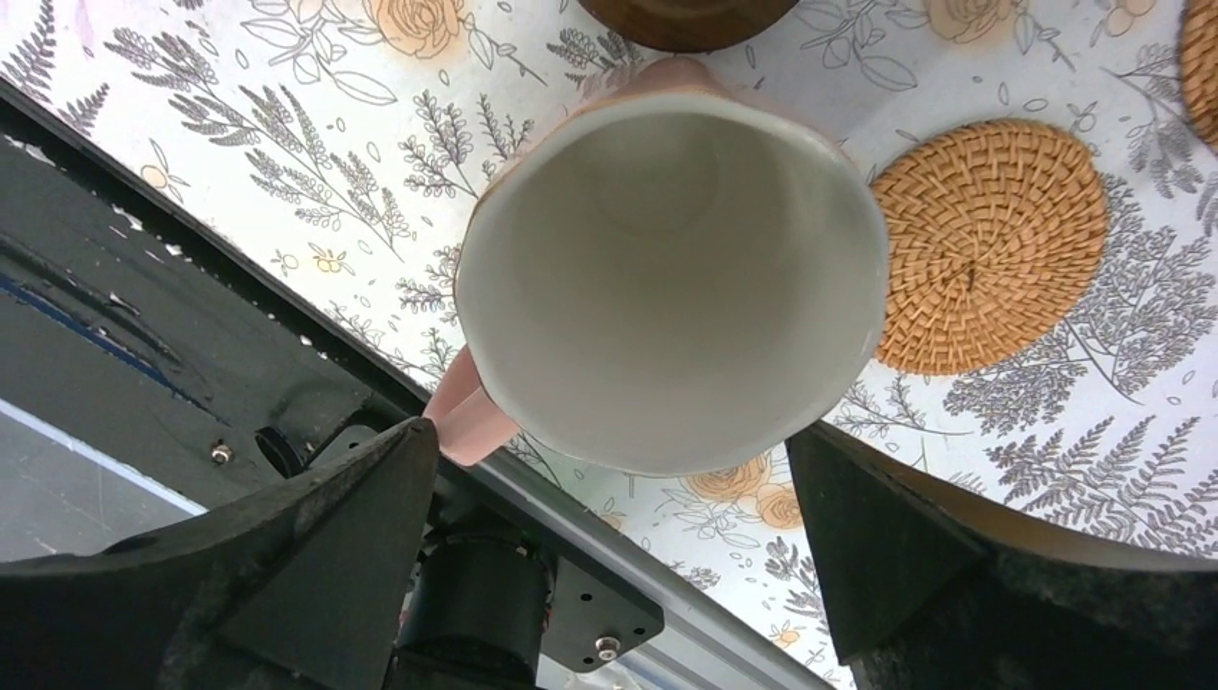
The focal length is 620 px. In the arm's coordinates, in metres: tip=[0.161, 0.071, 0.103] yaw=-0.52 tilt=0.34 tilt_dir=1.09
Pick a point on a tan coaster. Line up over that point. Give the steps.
Tan coaster: at (991, 194)
Going straight down, the gripper lands at: (618, 263)
Gap right in the picture: about 0.131 m
Gap up in the picture: about 0.028 m
Picture right, in the arm's axes = (cos(yaw), sin(yaw)) = (cos(-0.52), sin(-0.52)) = (0.868, -0.497)
Picture up, in the arm's axes = (-sin(yaw), cos(yaw)) = (0.497, 0.868)
Move = gap right * picture right + gap up * picture up = 0.131 * (0.868, -0.497) + 0.028 * (0.497, 0.868) = (0.128, -0.041) m
Goal = tip + move = (0.161, 0.071) + (0.128, -0.041) = (0.289, 0.030) m
Length of the move = sqrt(0.128^2 + (-0.041)^2) = 0.134 m
Lined up before moving (within 0.02 m)? 0.134 >= 0.02, so no
